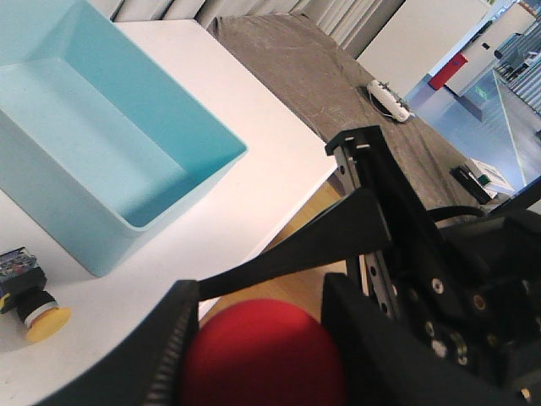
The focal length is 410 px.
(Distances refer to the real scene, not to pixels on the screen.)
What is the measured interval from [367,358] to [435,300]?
0.096 metres

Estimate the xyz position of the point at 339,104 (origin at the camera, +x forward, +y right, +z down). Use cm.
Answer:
(131.0, 21.7, -25.2)

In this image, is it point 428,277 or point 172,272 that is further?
point 172,272

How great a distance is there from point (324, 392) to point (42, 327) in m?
0.331

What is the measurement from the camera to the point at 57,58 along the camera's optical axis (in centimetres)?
59.7

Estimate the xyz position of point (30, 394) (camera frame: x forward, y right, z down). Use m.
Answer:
(0.327, -0.189, 0.165)

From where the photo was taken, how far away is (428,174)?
1.352 m

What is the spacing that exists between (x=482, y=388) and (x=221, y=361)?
0.160 ft

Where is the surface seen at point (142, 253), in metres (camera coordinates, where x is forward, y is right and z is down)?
(0.473, -0.146, 0.078)

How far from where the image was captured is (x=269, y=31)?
1396 mm

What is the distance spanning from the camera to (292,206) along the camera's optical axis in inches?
28.13

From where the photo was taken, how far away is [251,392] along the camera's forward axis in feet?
0.274

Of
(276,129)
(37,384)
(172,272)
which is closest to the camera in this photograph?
(37,384)

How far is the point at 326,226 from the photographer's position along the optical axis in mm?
150

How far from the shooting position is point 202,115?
0.566 metres

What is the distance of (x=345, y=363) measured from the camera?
3.50 inches

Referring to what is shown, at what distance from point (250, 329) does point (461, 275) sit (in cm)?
9.5

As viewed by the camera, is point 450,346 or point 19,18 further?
point 19,18

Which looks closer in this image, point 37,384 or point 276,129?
point 37,384

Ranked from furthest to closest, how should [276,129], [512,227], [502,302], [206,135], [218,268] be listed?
[276,129]
[206,135]
[218,268]
[512,227]
[502,302]

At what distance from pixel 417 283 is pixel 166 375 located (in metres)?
0.121

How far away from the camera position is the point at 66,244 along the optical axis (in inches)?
16.40

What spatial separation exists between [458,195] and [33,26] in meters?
1.276
